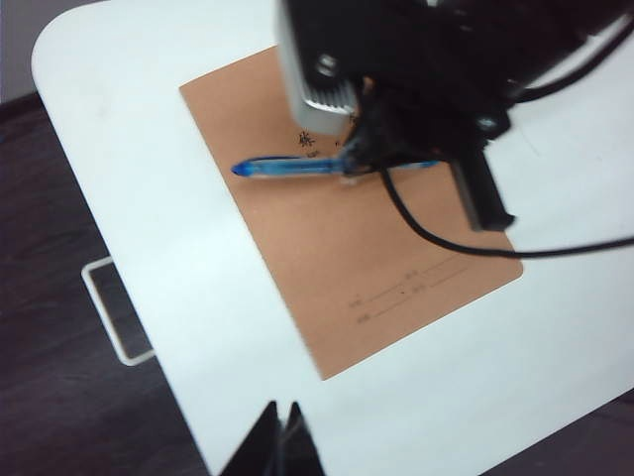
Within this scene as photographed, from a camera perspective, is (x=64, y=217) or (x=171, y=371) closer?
(x=171, y=371)

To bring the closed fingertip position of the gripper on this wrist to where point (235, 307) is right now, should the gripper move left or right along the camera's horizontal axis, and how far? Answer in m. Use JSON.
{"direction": "left", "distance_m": 0.059}

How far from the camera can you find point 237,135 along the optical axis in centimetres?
35.5

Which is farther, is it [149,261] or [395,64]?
[149,261]

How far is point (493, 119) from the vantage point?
21.2cm

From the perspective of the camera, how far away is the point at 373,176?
358mm

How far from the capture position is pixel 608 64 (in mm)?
386

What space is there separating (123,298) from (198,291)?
73.7 cm

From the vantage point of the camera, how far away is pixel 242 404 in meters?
0.33

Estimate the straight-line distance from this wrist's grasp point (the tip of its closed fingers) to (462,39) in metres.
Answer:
0.17

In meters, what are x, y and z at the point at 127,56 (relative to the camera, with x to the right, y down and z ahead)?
(-0.158, -0.146, 0.360)

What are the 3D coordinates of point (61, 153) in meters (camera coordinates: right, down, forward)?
(-0.604, -0.197, 1.037)

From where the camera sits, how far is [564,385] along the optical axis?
351 mm

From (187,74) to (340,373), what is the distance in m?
0.26

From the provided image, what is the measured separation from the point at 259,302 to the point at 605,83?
0.34 m

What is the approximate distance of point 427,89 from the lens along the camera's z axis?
0.20 meters

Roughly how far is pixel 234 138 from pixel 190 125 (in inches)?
1.43

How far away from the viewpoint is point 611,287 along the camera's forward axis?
362 millimetres

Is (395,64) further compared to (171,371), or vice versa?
(171,371)

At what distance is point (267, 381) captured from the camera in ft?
1.10

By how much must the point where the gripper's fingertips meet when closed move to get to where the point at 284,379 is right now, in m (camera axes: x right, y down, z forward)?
(-0.021, 0.067, 0.242)

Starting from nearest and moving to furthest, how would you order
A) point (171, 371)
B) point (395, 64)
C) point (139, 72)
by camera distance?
point (395, 64), point (171, 371), point (139, 72)

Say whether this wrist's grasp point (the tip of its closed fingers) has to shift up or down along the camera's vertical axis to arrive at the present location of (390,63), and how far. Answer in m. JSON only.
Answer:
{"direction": "up", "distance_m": 0.112}

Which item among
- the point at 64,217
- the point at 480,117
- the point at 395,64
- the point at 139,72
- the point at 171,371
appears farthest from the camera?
the point at 64,217

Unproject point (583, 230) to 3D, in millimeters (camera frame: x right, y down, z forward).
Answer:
(209, -7, 367)

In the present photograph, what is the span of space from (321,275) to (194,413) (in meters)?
0.14

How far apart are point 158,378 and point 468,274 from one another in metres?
0.86
